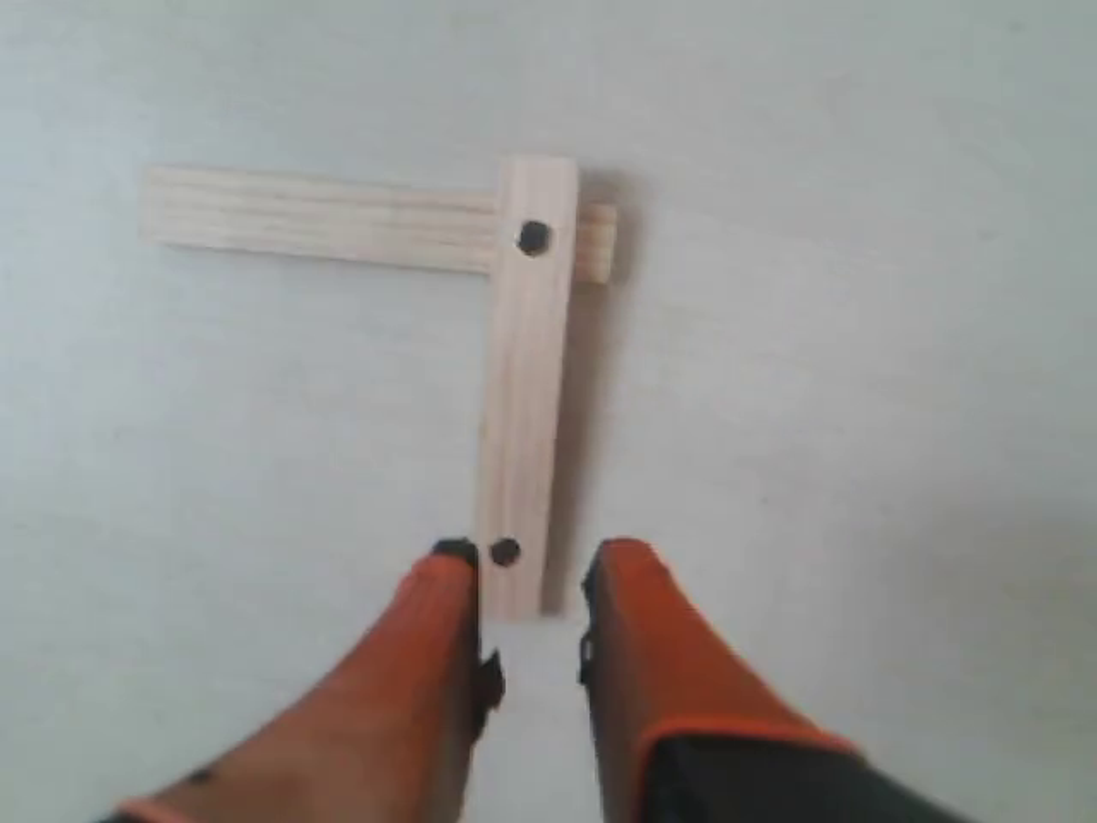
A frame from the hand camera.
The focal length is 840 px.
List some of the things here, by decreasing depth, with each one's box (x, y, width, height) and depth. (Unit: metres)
1. wooden strip: [144, 166, 473, 117]; 0.191 m
2. wooden strip: [475, 156, 103, 463]; 0.181 m

